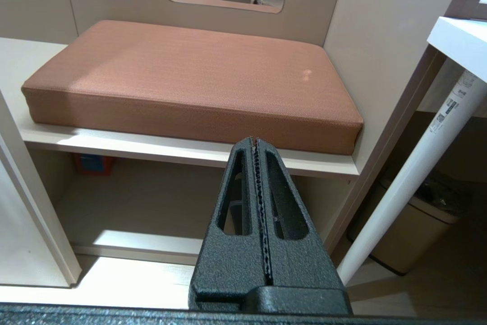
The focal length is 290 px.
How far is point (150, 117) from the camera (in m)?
0.584
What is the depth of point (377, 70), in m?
0.549
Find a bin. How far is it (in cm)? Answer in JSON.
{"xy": [413, 235], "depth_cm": 76.8}
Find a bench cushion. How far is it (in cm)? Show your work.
Position in the image: (192, 85)
Endpoints: (39, 68), (352, 100)
Span in pixels = sqrt((352 - 39)^2 + (100 - 68)^2) = 315 px
Actual span ≈ 66.2 cm
Distance from the camera = focal length * actual span / span in pixels = 290 * 66.2 / 315 = 60.9 cm
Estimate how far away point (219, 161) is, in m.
0.580
